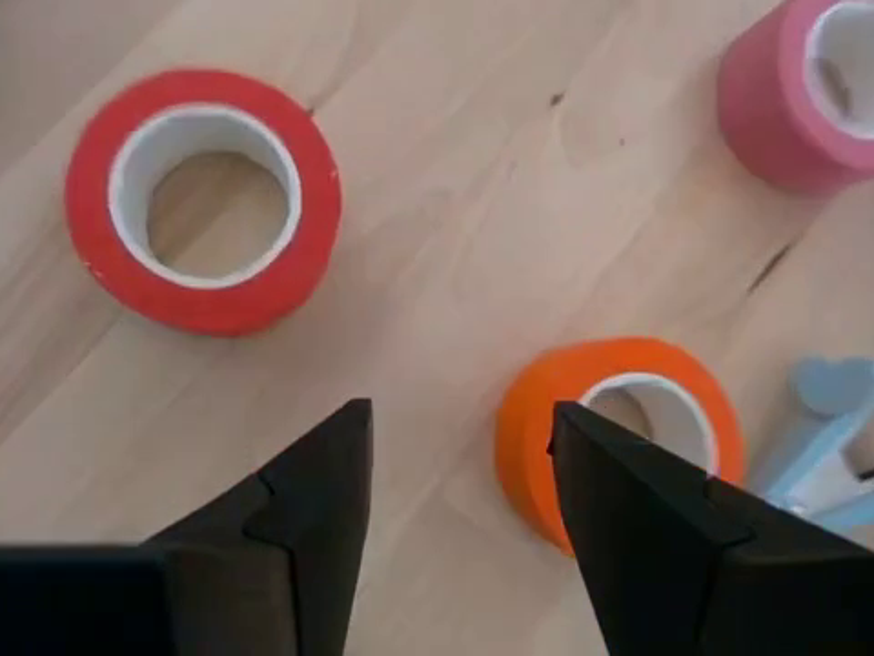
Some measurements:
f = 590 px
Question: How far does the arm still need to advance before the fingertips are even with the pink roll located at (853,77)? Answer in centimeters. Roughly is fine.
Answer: Roughly 11 cm.

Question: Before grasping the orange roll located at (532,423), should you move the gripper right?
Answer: Yep

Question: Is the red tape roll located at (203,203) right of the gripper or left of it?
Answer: Pretty sure it's left.

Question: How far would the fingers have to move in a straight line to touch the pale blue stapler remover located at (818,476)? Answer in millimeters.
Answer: That's about 123 mm.

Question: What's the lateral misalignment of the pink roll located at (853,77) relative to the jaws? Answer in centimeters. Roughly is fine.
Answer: Should be 13 cm right.

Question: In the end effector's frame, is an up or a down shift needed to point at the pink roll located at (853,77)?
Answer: For pointing at the pink roll located at (853,77), the required vertical shift in gripper coordinates is up.

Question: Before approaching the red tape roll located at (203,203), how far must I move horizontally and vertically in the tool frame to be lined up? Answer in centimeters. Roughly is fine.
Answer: The gripper should go 7 cm left and 3 cm up.

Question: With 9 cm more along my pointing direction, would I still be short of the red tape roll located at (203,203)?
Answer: Nope

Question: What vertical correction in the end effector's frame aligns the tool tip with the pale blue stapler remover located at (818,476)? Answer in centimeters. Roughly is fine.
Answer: Move the gripper 4 cm down.

